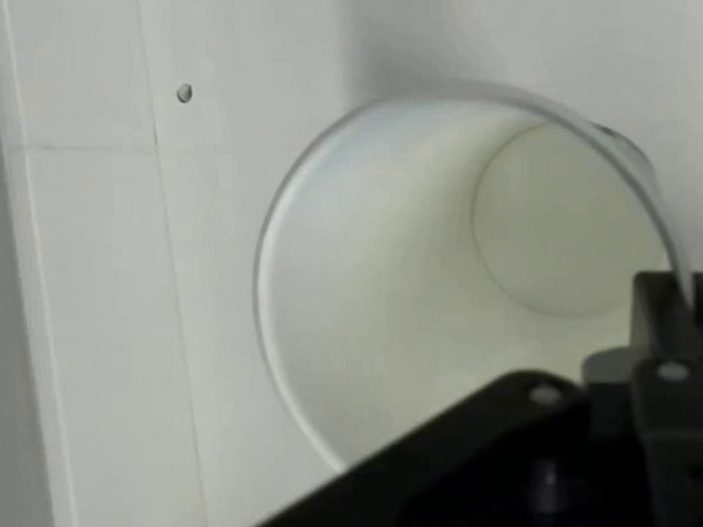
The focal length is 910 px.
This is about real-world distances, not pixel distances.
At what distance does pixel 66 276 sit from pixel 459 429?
1.703 feet

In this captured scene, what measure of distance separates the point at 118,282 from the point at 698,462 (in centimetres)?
56.6

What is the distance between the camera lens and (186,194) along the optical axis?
652mm

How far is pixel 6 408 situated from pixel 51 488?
0.186 feet

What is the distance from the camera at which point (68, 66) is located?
61.1cm

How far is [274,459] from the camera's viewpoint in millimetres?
634

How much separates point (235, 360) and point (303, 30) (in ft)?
0.742

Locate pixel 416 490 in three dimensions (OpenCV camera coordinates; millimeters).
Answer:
(7, 25, 101)

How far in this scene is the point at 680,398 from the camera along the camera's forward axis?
11.5 cm

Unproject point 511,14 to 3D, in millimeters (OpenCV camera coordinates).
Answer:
(90, -142, 506)

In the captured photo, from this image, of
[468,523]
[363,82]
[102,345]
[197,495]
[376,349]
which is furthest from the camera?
[197,495]

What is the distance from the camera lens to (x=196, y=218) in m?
0.650

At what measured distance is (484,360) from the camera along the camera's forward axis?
242 millimetres

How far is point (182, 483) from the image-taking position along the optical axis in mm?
659

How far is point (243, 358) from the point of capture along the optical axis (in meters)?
0.639

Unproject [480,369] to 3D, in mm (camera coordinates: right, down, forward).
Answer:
(34, 28, 240)

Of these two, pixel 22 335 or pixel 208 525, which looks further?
pixel 208 525

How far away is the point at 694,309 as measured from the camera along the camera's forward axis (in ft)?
0.497

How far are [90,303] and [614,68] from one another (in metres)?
0.355

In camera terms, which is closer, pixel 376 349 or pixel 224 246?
pixel 376 349

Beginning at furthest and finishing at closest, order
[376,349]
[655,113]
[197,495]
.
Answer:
[197,495]
[655,113]
[376,349]

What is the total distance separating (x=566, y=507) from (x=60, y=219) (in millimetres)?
522

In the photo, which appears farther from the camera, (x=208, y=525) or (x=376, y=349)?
(x=208, y=525)
